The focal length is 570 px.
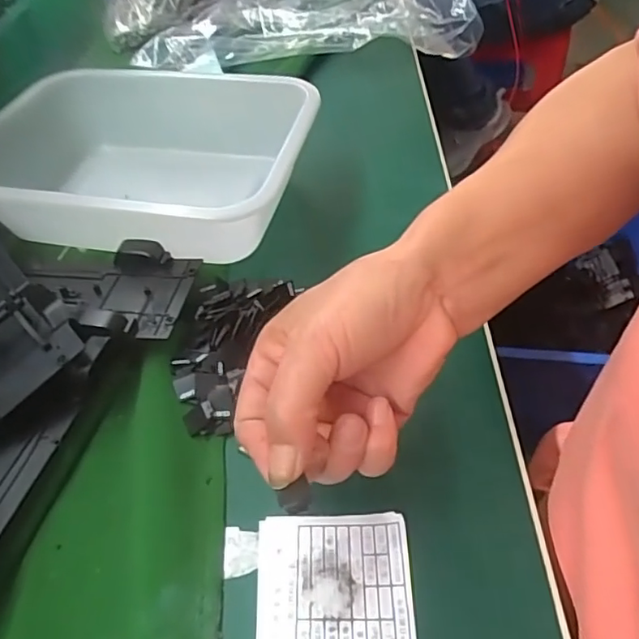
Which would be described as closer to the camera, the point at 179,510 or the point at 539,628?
the point at 539,628

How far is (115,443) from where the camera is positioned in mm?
314

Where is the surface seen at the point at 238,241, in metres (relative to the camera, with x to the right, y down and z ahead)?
(-0.056, -0.054, 0.392)

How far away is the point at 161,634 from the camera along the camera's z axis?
23.5 cm

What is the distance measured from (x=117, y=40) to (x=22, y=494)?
1.965ft

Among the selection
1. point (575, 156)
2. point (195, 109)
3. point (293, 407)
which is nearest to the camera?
point (293, 407)

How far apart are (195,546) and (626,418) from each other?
0.628 ft

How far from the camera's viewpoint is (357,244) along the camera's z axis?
72.5 cm

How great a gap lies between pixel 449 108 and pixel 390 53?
0.826 m

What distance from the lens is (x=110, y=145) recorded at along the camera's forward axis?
1.656ft

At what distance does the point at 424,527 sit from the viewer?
27.8 centimetres

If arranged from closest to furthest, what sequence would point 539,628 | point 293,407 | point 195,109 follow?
point 293,407 → point 539,628 → point 195,109

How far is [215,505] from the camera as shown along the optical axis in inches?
11.13

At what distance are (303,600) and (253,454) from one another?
7.2cm

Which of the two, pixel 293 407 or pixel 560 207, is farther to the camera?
pixel 560 207

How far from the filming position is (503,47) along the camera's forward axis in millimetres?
1306

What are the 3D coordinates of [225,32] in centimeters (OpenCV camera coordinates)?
(-10.8, -32.6, 63.9)

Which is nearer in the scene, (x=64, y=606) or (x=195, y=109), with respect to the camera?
(x=64, y=606)

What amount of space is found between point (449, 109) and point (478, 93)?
0.243 ft

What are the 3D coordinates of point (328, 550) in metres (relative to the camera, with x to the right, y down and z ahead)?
(0.004, 0.109, 0.269)

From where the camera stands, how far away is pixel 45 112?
1.592 feet

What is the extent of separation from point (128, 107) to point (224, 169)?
0.343ft

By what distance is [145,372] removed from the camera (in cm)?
34.2
